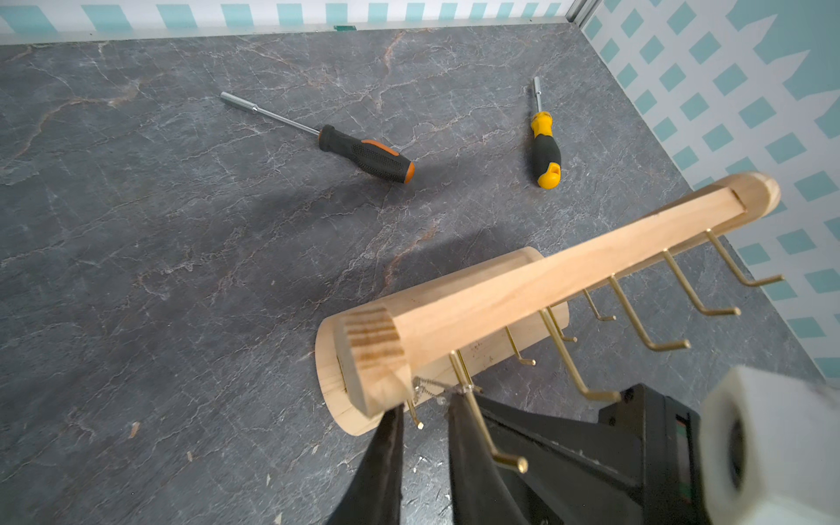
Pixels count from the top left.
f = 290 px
If the arm reached for the image centre instead of the yellow-and-black screwdriver @ (547, 150), which way would it need to shift to reach the yellow-and-black screwdriver @ (547, 150), left or right?
Right.

Seen from the reverse side of a transparent slide of this photo, which side of the black-and-orange screwdriver @ (374, 157) is the yellow-and-black screwdriver @ (547, 150) on: left or right?
Left.

